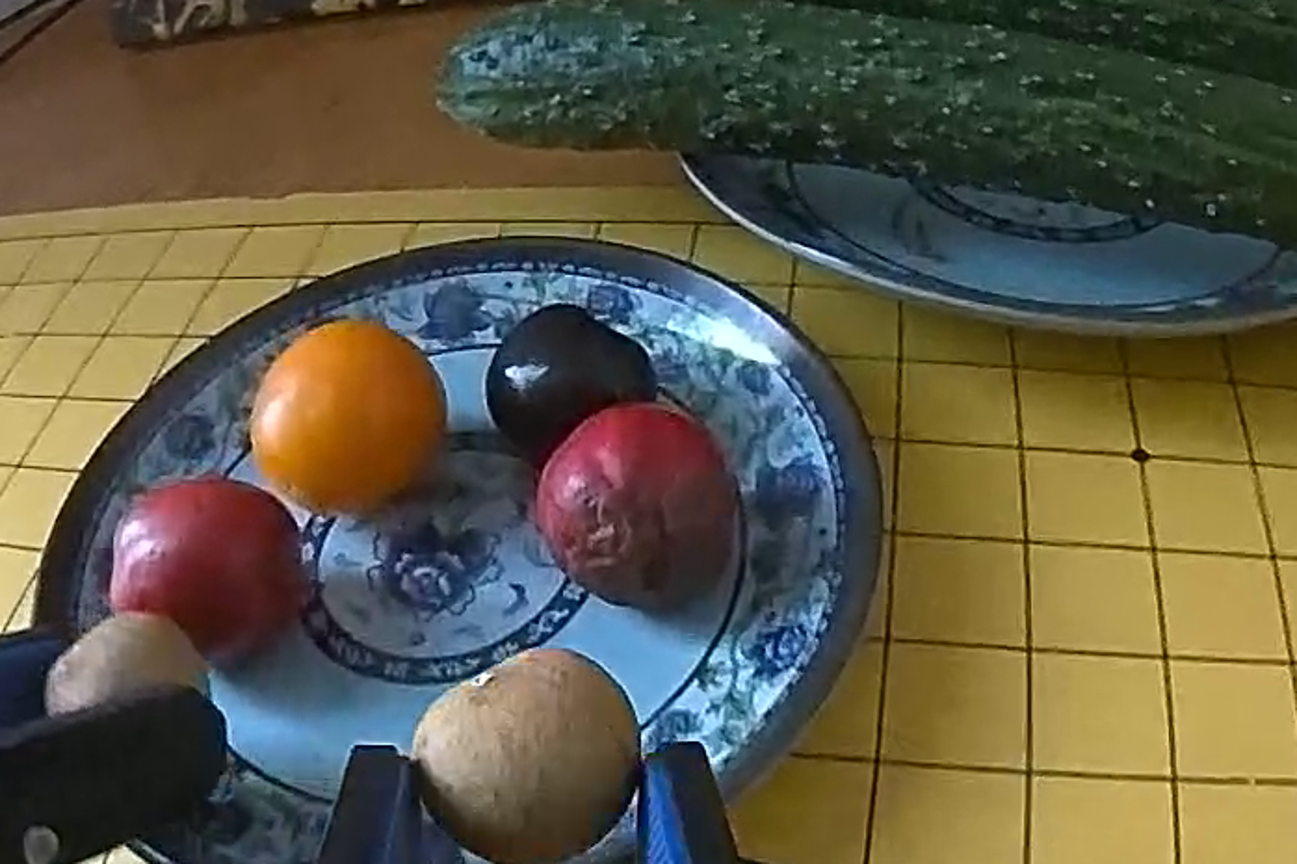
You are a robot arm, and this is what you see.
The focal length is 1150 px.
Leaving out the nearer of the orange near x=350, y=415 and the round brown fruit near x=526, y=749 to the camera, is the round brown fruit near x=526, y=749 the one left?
No
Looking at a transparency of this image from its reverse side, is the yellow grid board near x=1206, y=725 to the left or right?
Left
